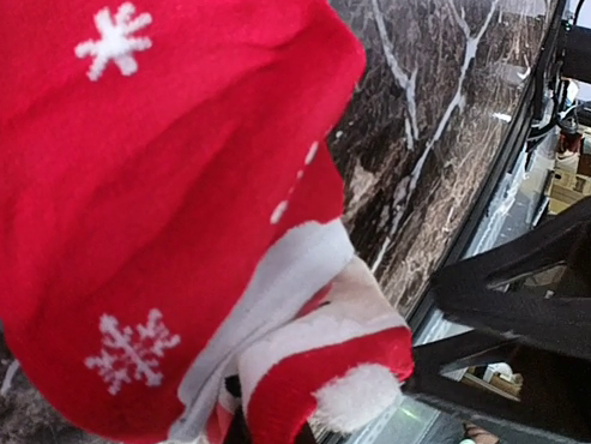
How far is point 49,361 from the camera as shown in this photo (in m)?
0.060

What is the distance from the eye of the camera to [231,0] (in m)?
0.064

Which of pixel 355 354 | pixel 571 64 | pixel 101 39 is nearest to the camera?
pixel 101 39

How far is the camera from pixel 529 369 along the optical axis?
0.425 feet

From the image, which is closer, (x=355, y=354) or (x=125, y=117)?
(x=125, y=117)

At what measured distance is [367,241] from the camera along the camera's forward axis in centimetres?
15.3

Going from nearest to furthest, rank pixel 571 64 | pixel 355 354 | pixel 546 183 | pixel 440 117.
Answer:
pixel 355 354 < pixel 440 117 < pixel 571 64 < pixel 546 183

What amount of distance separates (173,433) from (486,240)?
0.313m

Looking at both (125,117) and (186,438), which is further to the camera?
(186,438)

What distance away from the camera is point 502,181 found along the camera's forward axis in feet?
1.058

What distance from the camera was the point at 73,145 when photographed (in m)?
0.054

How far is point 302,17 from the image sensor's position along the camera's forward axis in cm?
7.5

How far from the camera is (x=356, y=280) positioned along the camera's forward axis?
112 mm

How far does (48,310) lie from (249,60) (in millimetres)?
56

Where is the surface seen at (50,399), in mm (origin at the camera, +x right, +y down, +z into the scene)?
(-45, 34, 63)

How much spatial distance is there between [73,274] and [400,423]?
1.248 feet

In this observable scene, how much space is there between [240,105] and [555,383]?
0.143 metres

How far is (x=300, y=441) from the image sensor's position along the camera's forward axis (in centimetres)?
7.1

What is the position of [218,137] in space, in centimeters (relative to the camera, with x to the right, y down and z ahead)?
(-1.3, -1.5, 7.0)

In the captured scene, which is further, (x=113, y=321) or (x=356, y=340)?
(x=356, y=340)

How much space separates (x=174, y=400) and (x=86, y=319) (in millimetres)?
29

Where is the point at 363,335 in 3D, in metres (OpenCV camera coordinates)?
(0.017, 0.027, 0.096)
